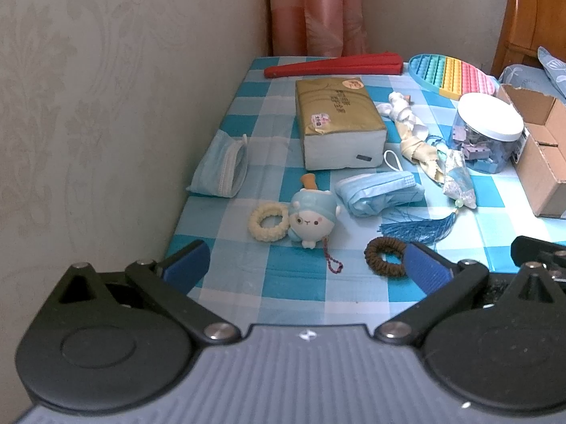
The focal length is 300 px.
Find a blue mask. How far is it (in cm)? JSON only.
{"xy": [221, 171], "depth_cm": 31.7}
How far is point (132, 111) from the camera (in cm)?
20.7
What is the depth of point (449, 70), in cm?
55.5
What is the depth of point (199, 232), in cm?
28.6
